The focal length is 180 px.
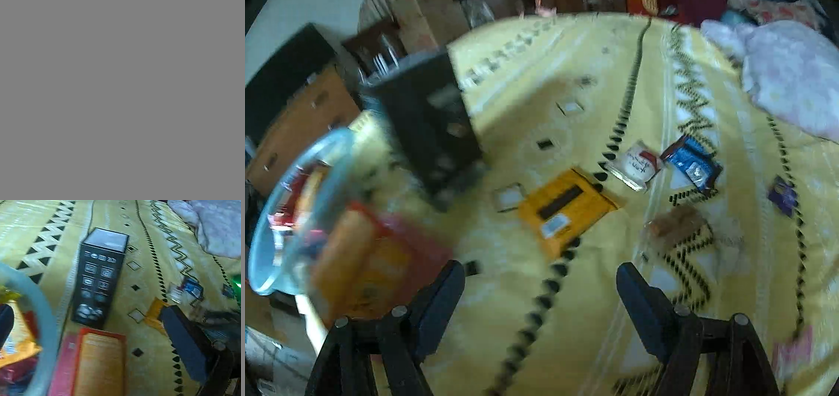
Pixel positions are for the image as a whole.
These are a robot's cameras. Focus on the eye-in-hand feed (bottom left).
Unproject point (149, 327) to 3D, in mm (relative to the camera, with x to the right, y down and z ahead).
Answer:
(70, 72, 414)

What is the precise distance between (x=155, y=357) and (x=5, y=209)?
2.671 feet

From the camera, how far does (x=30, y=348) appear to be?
193mm

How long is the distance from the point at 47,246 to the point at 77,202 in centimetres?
43.7

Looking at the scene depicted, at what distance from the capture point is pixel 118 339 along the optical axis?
0.890ft

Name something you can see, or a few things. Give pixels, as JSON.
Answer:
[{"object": "clear bowl", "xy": [42, 306]}]

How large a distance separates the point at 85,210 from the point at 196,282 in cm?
59.8

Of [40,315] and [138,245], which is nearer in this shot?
[40,315]

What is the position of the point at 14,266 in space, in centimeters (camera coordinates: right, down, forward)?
(-28.5, -7.7, 41.4)

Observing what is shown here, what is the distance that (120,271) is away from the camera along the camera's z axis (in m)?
0.283

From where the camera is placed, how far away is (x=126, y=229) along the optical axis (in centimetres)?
71.9

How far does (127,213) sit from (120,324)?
2.178ft

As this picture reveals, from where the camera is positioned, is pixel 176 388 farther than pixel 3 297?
Yes

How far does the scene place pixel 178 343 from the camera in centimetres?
9.6

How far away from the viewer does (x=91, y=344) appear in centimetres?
24.7

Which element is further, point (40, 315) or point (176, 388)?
point (176, 388)

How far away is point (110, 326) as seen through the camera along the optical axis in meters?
0.389

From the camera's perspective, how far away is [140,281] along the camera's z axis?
1.692 ft
